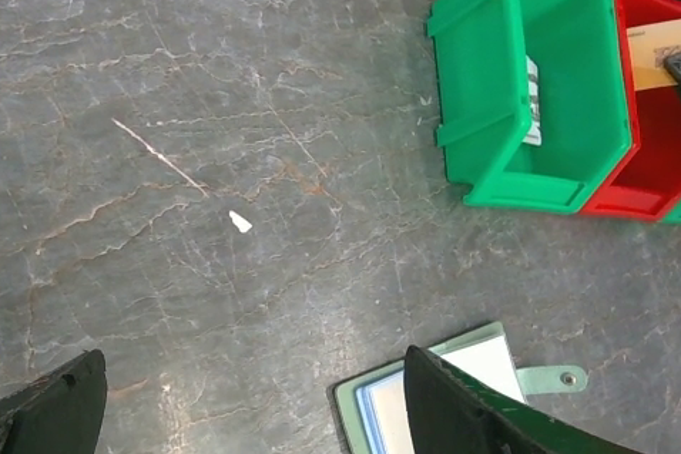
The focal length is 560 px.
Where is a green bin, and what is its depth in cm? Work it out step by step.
Pixel: (534, 2)
Edges: (440, 87), (621, 71)
Apparent size = sqrt((621 - 440)^2 + (87 - 71)^2) = 182 px
True size ≈ 13.3 cm
Depth = focal length * true size / apparent size = 560 * 13.3 / 182 = 40.9 cm
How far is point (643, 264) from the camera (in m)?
0.535
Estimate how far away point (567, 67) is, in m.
0.443
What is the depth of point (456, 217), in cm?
42.9
